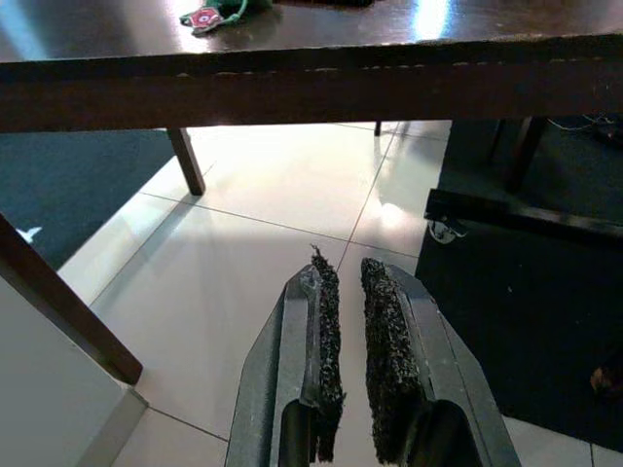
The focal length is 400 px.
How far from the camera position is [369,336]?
0.092 metres

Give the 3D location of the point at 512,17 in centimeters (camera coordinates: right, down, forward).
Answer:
(15.1, -16.1, 29.7)

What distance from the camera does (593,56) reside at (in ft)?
0.873

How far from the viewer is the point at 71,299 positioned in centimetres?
70.3

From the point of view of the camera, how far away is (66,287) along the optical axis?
0.692 meters

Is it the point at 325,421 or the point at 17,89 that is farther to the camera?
the point at 17,89

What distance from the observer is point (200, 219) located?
125.6 centimetres

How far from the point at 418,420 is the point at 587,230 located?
1070 mm

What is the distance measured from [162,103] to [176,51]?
0.047 metres

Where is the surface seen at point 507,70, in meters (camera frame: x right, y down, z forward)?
(0.138, -0.113, 0.279)

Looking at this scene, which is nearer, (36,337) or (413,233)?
(36,337)

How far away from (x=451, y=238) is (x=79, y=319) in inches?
35.46

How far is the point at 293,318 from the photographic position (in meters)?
0.084

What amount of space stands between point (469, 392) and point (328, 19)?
33.1 cm

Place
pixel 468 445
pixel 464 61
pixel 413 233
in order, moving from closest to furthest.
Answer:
pixel 468 445 → pixel 464 61 → pixel 413 233

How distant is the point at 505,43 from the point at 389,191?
0.999 metres

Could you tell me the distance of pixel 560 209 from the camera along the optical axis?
3.920 feet

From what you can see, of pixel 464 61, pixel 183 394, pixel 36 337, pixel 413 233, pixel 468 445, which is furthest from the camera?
pixel 413 233

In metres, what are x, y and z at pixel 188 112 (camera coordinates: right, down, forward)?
(-0.107, -0.101, 0.337)

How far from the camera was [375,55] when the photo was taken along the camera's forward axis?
283 millimetres

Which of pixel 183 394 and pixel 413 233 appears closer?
pixel 183 394

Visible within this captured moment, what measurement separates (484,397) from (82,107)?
38.7 cm

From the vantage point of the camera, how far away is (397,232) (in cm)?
112.7
